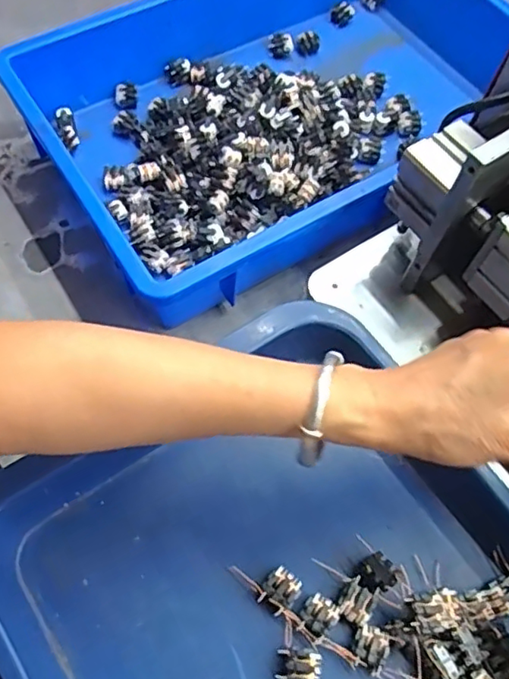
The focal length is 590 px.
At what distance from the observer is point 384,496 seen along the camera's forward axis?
38.2cm

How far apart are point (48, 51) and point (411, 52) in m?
0.372

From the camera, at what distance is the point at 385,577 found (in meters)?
0.343

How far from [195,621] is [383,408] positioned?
0.175 m

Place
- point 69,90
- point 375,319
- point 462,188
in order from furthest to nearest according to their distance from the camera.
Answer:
1. point 69,90
2. point 375,319
3. point 462,188

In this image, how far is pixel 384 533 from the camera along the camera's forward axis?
1.215 feet

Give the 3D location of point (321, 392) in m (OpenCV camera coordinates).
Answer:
(0.032, 0.026, 0.282)

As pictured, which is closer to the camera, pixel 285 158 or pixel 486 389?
pixel 486 389

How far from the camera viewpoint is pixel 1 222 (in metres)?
0.513

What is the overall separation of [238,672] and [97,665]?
0.081 meters

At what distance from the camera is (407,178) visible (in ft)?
1.282

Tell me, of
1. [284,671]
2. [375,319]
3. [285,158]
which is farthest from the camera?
[285,158]

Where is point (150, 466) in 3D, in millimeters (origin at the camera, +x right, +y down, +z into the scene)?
(-69, 85, 384)

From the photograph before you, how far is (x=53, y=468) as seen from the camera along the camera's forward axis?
0.342m

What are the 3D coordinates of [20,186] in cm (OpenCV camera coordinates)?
(-21.4, -13.9, 53.4)

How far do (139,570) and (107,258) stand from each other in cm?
26.1

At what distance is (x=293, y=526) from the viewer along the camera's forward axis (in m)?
0.366

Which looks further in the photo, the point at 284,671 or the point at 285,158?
the point at 285,158

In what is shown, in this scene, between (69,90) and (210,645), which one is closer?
(210,645)

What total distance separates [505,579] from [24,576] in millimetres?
290

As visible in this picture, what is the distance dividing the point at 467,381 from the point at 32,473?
9.67 inches

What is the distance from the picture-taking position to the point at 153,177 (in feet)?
1.657

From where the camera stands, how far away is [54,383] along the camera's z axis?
25.8 cm
